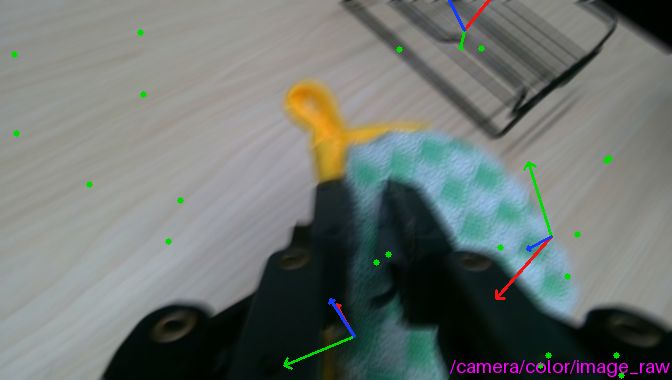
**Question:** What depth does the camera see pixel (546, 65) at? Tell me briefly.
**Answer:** Roughly 33.0 cm.

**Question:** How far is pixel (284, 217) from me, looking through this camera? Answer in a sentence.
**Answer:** I'd estimate 21.4 cm.

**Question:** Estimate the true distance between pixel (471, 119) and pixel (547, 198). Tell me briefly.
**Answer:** 8.3 cm

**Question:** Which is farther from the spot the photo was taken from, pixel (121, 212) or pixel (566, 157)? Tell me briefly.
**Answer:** Probably pixel (566, 157).

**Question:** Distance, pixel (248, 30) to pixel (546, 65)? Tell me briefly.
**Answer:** approx 28.0 cm

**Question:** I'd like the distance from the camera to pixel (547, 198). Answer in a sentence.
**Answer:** The camera is 25.5 cm from pixel (547, 198).

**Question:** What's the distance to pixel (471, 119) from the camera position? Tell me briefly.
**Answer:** Looks like 27.9 cm.

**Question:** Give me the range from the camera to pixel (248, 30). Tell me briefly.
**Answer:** Estimated at 28.5 cm.

